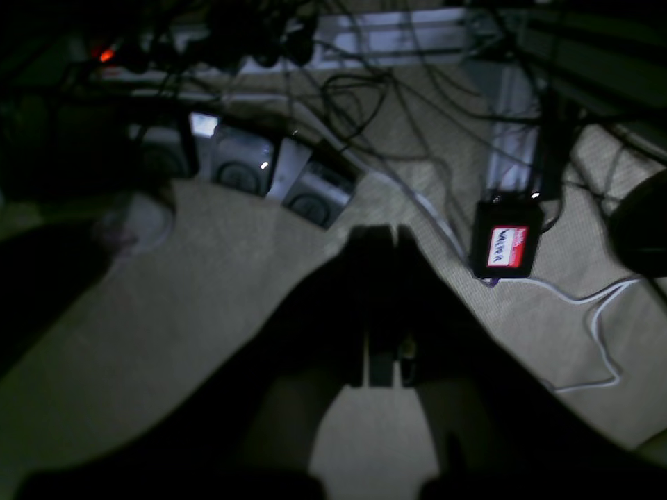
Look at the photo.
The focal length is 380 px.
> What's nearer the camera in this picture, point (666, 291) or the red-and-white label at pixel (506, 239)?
red-and-white label at pixel (506, 239)
